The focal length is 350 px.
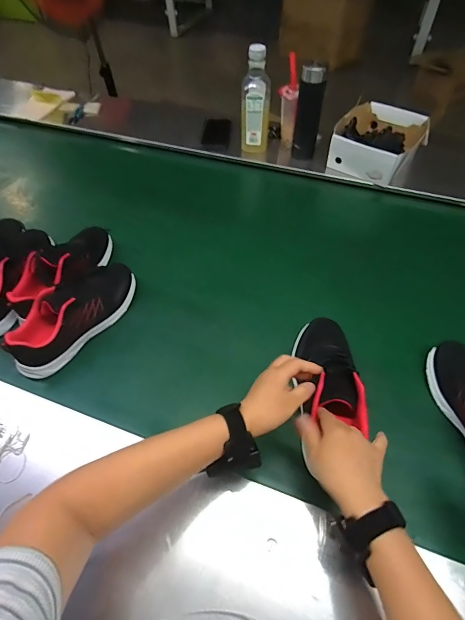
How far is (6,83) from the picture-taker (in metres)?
1.36

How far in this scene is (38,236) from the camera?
2.522 ft

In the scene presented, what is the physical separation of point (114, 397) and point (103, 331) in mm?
129

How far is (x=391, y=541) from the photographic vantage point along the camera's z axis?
339 mm

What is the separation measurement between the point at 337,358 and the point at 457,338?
0.34 metres

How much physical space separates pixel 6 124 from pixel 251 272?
3.239 ft

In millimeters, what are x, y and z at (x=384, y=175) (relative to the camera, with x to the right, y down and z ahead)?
(378, -332, 870)

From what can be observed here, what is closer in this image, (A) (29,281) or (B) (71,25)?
(A) (29,281)

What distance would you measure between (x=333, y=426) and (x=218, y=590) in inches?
9.10

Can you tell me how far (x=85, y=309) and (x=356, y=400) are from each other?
0.47 meters

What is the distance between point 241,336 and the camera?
34.71 inches

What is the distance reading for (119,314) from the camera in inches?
26.88

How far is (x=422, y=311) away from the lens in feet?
2.54

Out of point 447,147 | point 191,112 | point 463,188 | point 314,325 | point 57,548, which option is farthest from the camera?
point 191,112

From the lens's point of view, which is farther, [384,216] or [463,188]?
[463,188]

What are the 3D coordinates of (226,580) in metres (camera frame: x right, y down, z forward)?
(-0.007, 0.323, 0.419)

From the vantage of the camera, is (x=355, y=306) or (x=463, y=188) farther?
(x=463, y=188)

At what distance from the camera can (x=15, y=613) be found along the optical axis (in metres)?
0.22

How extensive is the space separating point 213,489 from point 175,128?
2087 millimetres

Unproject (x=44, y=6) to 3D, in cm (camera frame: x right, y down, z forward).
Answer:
(-85.1, -137.7, 159.2)

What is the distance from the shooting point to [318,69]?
819 mm

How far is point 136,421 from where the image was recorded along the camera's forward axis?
23.39 inches

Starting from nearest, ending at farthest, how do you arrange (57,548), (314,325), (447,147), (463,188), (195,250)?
(57,548) < (314,325) < (195,250) < (463,188) < (447,147)
